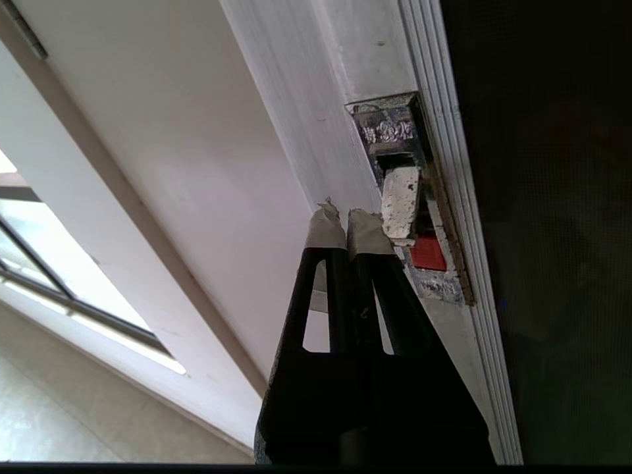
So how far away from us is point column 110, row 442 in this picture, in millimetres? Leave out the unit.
2013
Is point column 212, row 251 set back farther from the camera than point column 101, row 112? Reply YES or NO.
YES.
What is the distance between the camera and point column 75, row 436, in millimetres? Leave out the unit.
2093
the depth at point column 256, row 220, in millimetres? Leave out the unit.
603
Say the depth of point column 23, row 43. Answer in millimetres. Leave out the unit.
606
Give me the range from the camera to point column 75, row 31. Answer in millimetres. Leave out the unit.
531
